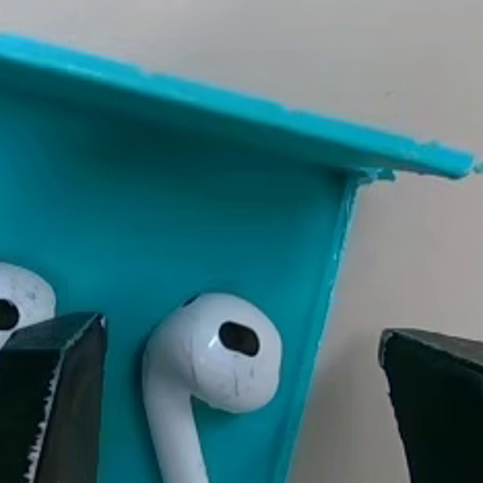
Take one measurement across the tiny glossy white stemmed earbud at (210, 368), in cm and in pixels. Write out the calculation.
Real size ~ 2.4 cm
Edge pixels: (157, 456), (250, 303)
Size in pixels = sqrt((250 - 157)**2 + (456 - 303)**2) = 179 px
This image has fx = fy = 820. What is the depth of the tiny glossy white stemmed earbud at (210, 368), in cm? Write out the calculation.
Distance from the camera = focal length * real size / size in pixels = 820 * 2.4 / 179 = 11.0 cm
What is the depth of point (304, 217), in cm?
11.2
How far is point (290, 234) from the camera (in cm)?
11.2
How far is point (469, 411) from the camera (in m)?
0.079
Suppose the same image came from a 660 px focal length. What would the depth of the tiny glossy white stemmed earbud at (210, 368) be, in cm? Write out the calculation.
Distance from the camera = focal length * real size / size in pixels = 660 * 2.4 / 179 = 8.8 cm
